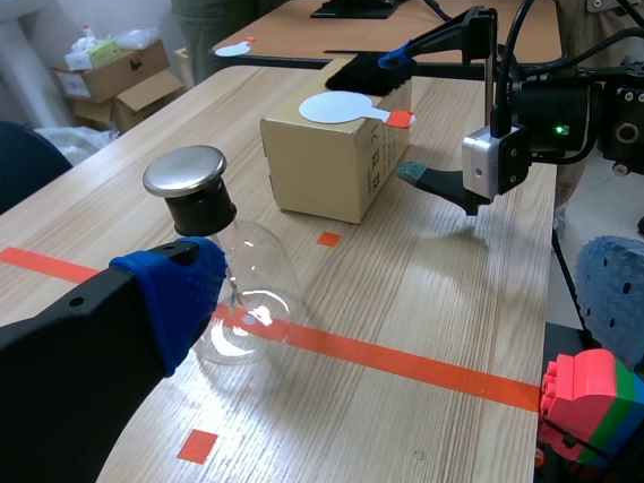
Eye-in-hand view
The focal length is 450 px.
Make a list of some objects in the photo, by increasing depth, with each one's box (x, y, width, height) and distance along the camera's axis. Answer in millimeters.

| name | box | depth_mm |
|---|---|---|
| clear glass bottle | [144, 146, 157, 219] | 310 |
| brown cardboard box | [260, 60, 152, 163] | 420 |
| white paper disc | [299, 90, 73, 33] | 425 |
| black brush | [326, 52, 91, 45] | 464 |
| black chair | [0, 121, 71, 94] | 567 |
| white paper disc | [215, 42, 35, 15] | 888 |
| white plastic bag | [35, 127, 84, 39] | 1837 |
| brown cardboard box | [53, 41, 116, 62] | 1924 |
| brown cardboard box | [74, 69, 109, 63] | 1982 |
| white plastic bag | [114, 28, 47, 23] | 2097 |

